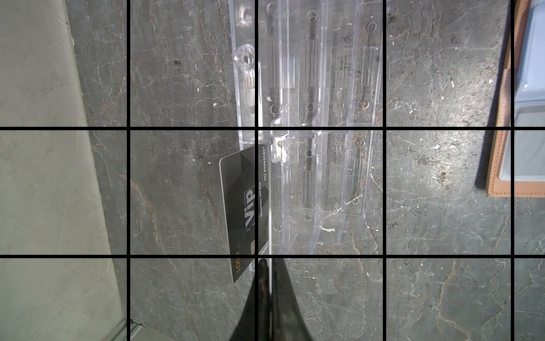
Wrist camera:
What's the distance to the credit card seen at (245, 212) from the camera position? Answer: Estimated at 13.6 centimeters.
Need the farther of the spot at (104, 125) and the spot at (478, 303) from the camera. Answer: My answer is the spot at (104, 125).
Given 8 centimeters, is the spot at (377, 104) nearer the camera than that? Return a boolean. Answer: false
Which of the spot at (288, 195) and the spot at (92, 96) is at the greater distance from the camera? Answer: I think the spot at (92, 96).
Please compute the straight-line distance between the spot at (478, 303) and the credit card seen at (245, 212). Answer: 28.3 centimeters
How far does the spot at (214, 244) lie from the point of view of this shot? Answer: Around 29.6 centimeters.
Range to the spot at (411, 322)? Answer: 24.1 centimeters from the camera.
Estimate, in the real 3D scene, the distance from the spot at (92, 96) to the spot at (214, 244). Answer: Straight line: 27.5 centimeters.
